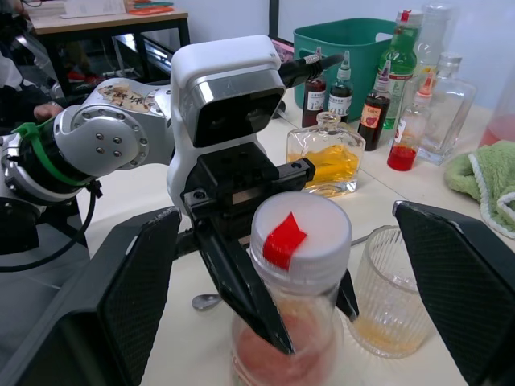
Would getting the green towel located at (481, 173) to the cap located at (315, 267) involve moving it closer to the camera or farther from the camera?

closer

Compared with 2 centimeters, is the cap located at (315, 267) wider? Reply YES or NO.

YES

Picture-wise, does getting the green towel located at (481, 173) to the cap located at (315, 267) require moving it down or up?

down

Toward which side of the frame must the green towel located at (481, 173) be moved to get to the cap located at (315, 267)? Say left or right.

left

